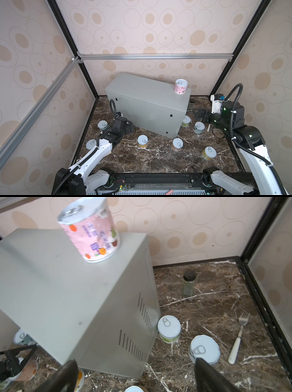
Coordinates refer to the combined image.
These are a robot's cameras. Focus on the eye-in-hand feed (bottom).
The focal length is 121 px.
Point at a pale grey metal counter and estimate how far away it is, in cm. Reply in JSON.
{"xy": [47, 286], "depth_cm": 19.9}
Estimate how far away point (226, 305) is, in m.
0.451
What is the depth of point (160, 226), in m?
0.519
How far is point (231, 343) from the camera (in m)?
0.385
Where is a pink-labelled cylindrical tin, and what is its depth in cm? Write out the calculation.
Location: (91, 229)
Edges: (72, 242), (111, 214)
Span in the image = √((111 − 72)² + (242 − 214)²) = 48 px
Real span ≈ 6.8 cm
Depth = focal length × real span ÷ span in the image = 121 × 6.8 ÷ 48 = 17.1 cm
